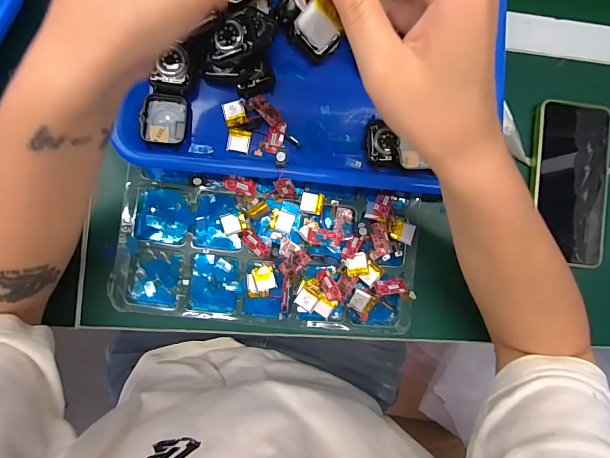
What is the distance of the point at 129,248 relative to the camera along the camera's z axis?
30.9 centimetres

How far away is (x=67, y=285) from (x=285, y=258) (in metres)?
0.185

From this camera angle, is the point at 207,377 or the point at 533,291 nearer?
the point at 533,291

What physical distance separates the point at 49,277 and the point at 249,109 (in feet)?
0.642

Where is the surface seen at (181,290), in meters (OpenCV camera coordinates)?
(-0.108, 0.053, 0.319)

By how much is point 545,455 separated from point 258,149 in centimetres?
29.1

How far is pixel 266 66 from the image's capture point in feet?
1.025

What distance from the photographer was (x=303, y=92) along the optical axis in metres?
0.321

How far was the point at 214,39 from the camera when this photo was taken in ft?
0.945

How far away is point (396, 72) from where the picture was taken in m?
0.165

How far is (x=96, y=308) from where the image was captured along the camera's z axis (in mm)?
320

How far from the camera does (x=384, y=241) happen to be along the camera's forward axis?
32.3 cm

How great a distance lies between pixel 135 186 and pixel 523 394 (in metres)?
0.338

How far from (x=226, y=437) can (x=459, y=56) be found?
0.263 m

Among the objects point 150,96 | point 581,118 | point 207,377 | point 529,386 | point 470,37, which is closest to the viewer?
point 470,37

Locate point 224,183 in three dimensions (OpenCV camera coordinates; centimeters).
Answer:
(-7.0, -4.0, 31.5)

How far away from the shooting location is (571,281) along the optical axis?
261 millimetres

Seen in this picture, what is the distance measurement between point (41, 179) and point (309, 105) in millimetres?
211

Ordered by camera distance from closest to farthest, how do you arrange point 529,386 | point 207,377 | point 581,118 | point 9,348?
point 9,348 → point 529,386 → point 207,377 → point 581,118

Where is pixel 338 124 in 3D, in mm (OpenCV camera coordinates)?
(30, -93, 323)

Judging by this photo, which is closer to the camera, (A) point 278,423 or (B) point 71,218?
(B) point 71,218

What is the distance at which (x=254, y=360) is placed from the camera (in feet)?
1.449

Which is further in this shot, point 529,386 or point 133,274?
point 133,274
